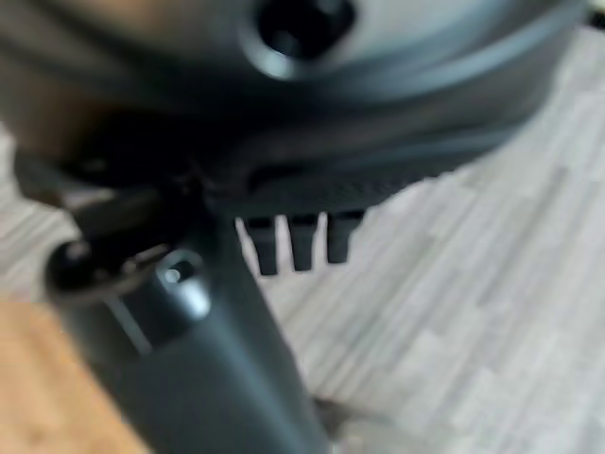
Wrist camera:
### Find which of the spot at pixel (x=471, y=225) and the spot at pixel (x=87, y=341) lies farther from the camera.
the spot at pixel (x=471, y=225)

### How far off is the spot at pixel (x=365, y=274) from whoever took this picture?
approximately 22.7 in

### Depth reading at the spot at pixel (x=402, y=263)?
approximately 22.5 in

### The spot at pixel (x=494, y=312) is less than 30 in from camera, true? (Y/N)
Y

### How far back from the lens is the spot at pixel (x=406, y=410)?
approximately 19.1 in

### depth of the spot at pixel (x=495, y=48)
approximately 1.7 in

